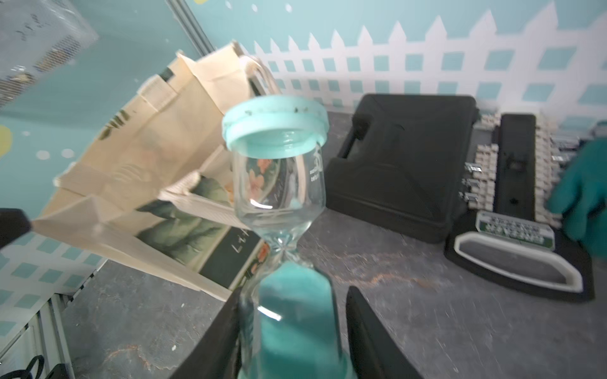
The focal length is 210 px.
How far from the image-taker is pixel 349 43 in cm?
43.7

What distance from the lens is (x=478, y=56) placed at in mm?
340

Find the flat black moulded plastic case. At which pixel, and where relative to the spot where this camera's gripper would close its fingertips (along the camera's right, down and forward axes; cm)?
[401,170], offset (15.0, -6.9, 21.7)

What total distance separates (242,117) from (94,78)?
664mm

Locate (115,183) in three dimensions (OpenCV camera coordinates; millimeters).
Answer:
(-234, 0, 270)

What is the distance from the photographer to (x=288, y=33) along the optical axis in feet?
1.622

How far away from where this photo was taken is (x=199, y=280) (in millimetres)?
239

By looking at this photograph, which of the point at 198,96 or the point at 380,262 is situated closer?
the point at 380,262

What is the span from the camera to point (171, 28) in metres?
0.599

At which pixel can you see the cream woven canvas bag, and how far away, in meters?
[131, 157], 0.295 meters

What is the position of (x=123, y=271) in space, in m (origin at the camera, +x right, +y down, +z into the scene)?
(-0.409, 0.192, 0.495)

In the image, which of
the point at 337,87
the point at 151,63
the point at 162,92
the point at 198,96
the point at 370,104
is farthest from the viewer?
the point at 151,63

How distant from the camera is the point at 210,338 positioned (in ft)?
0.217

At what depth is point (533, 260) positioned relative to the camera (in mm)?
256

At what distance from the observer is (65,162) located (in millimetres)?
499

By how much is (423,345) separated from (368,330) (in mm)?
259

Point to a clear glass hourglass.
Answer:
(278, 204)

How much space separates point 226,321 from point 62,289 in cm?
78.6

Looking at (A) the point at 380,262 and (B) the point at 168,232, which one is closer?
(B) the point at 168,232

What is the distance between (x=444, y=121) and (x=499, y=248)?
18.2cm
